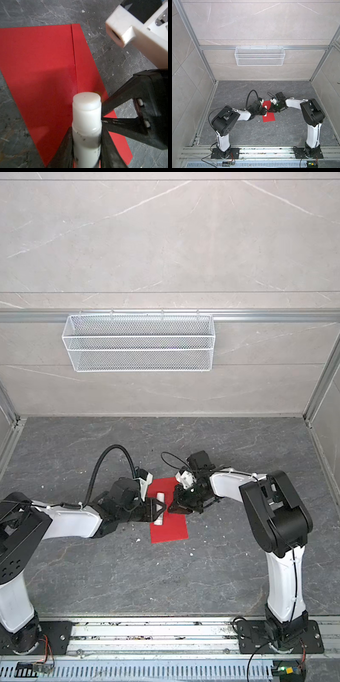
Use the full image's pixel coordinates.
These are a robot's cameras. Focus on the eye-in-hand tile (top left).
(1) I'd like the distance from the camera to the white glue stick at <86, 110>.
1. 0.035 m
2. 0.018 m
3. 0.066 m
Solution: 3
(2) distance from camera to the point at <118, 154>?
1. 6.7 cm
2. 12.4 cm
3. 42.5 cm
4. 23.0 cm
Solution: 1
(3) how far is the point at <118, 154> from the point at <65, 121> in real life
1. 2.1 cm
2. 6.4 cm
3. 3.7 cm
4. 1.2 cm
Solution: 2
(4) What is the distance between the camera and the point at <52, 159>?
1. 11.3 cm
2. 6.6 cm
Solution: 2
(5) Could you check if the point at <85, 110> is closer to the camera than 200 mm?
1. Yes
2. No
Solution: 1
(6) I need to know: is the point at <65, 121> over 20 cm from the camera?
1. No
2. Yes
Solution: 1
